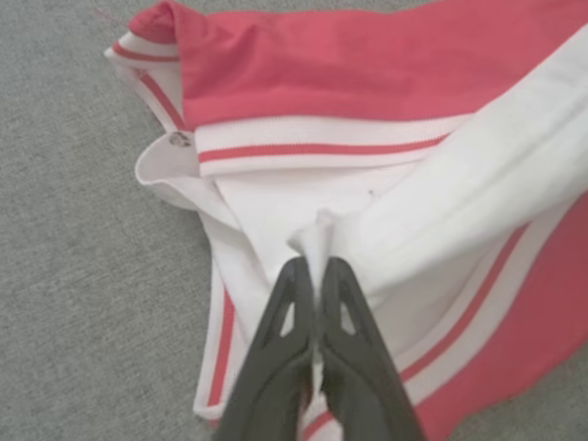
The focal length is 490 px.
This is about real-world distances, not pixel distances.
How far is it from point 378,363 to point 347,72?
0.374ft

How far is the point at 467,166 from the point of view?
0.398 ft

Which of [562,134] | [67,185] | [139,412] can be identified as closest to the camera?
[562,134]

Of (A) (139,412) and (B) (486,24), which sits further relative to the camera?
(B) (486,24)

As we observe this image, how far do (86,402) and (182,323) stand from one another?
37 mm

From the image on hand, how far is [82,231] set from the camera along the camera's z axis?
0.560ft

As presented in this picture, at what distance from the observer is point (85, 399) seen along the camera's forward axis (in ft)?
0.51

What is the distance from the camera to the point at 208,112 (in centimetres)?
15.4

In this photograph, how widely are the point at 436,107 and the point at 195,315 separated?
0.11 metres

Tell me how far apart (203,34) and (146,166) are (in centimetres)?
4.6

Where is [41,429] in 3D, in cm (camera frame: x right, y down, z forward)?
(-7.7, 6.4, 15.3)

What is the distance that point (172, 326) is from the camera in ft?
0.54

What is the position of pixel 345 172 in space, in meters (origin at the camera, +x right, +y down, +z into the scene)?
(0.016, -0.015, 0.154)

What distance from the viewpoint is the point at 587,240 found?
171mm

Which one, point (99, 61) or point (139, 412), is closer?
point (139, 412)

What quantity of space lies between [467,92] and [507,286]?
0.226 ft

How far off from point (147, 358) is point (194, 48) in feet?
0.33

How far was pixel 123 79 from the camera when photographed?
19.2cm

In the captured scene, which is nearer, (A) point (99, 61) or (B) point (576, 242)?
(B) point (576, 242)

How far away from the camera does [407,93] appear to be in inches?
6.55

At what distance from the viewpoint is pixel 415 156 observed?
0.517 ft

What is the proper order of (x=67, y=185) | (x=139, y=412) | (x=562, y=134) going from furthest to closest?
(x=67, y=185), (x=139, y=412), (x=562, y=134)

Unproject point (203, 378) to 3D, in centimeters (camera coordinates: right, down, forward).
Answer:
(-2.8, 4.9, 15.3)
